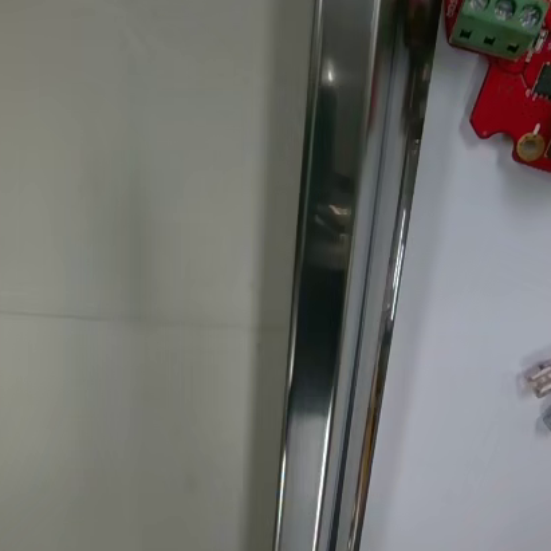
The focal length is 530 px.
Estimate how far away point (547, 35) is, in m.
0.11
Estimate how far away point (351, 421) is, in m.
0.15
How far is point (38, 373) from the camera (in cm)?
15.0
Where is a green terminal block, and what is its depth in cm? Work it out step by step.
Position in the image: (498, 18)
Edges: (460, 10), (538, 35)
Size in pixels = √((538 - 460)² + (35 - 10)²) = 82 px
True size ≈ 1.5 cm
Distance = focal length × true size / size in pixels = 530 × 1.5 / 82 = 9.7 cm
